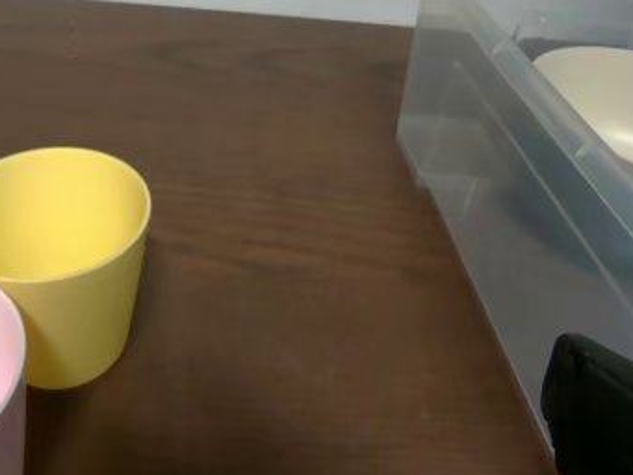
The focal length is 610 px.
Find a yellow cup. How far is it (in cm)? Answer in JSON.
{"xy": [49, 212], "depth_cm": 27.4}
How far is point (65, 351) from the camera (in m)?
0.24
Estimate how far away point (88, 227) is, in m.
0.28
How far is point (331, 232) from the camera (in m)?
0.36
